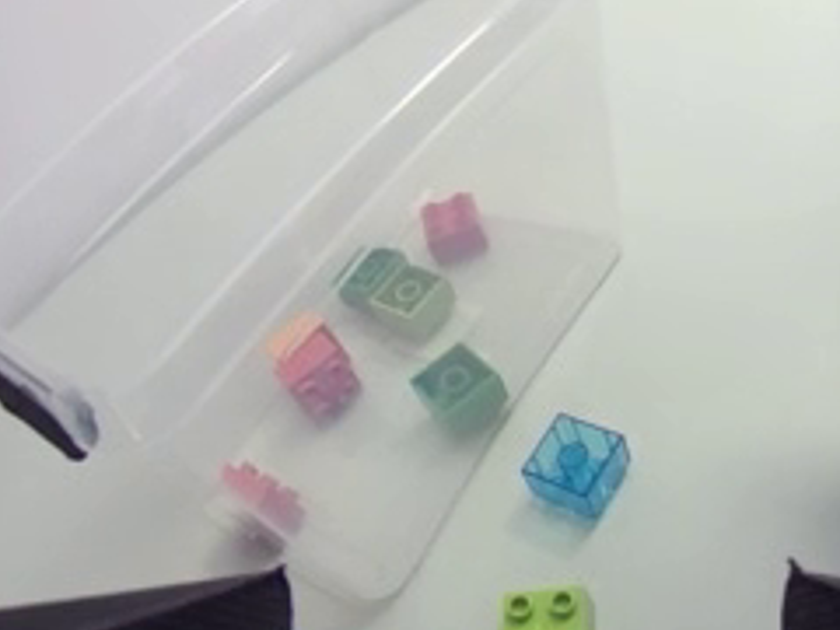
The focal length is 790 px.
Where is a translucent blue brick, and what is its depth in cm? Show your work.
Location: (579, 463)
Endpoints: (536, 444), (617, 485)
Span in pixels = √((617 − 536)² + (485 − 444)²) = 91 px
Physical span ≈ 3.8 cm
Depth = focal length × physical span ÷ span in pixels = 790 × 3.8 ÷ 91 = 33.0 cm
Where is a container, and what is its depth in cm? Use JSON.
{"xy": [120, 309], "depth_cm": 33.0}
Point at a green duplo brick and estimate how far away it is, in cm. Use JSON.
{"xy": [463, 390], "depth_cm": 32.5}
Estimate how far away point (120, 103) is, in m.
0.309
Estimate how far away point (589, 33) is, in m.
0.309
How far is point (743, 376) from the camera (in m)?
0.347
